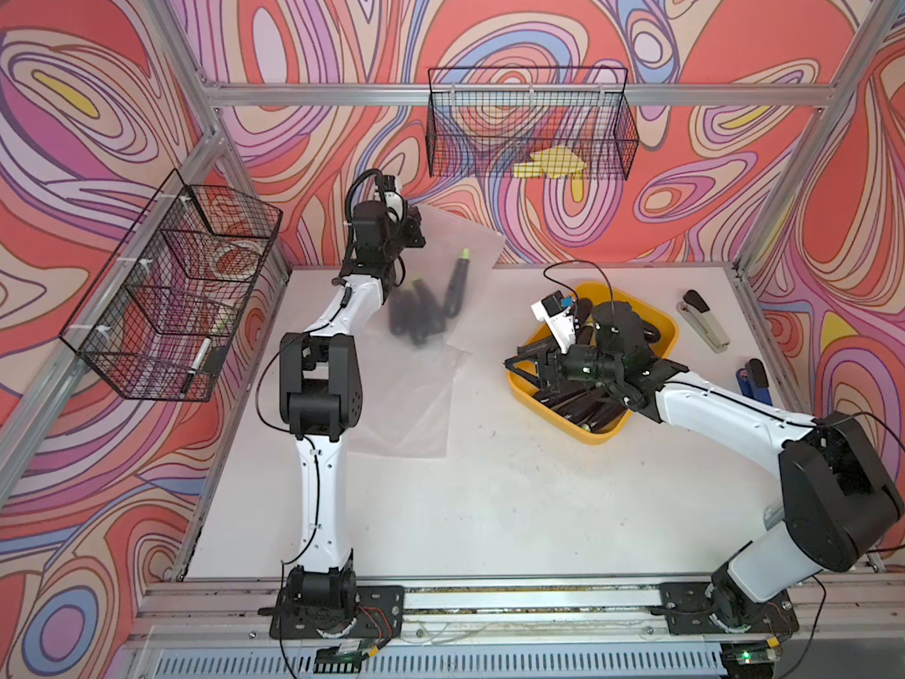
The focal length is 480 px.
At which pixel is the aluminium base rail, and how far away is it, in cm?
(170, 616), 75.8 cm
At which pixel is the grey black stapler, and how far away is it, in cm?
(691, 309), 110.4 cm
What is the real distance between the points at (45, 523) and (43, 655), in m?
0.158
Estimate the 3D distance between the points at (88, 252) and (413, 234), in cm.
49.0
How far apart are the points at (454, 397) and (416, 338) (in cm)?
15.8
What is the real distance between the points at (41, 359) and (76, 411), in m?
0.088
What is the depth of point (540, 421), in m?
0.957
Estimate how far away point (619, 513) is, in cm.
85.3
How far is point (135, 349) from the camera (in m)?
0.716
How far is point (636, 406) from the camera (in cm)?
64.6
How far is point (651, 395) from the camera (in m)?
0.629
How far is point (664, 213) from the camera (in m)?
1.156
